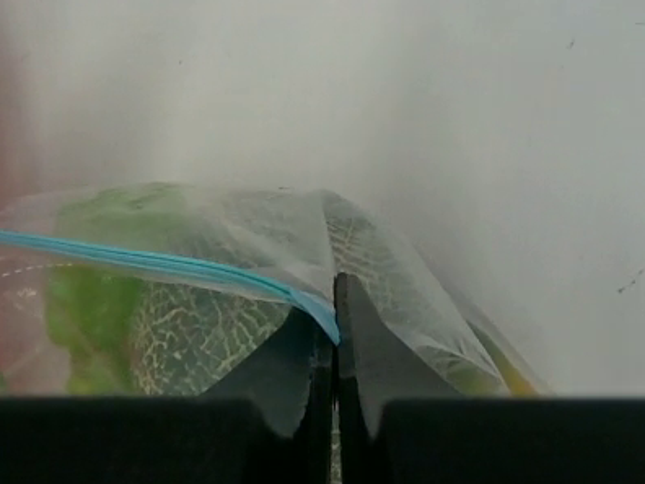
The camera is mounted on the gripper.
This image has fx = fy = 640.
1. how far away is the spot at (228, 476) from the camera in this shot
1.4 inches.
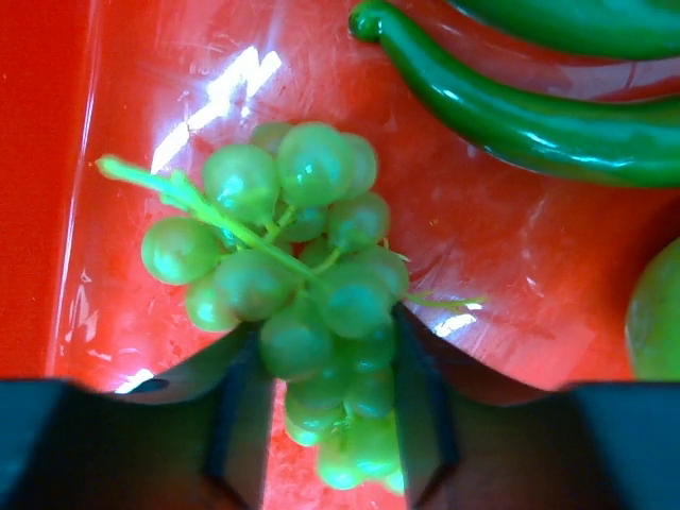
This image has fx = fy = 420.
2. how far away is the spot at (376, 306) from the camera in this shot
4.4 inches.
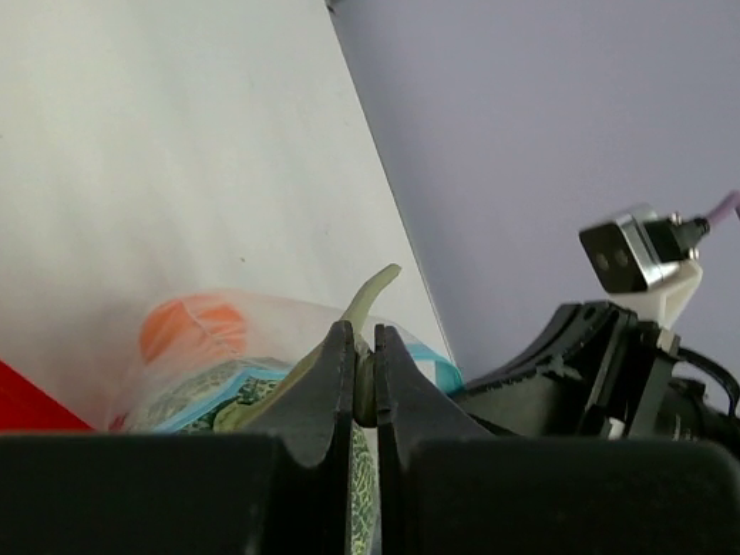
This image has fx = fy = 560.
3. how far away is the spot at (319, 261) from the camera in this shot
25.5 inches.
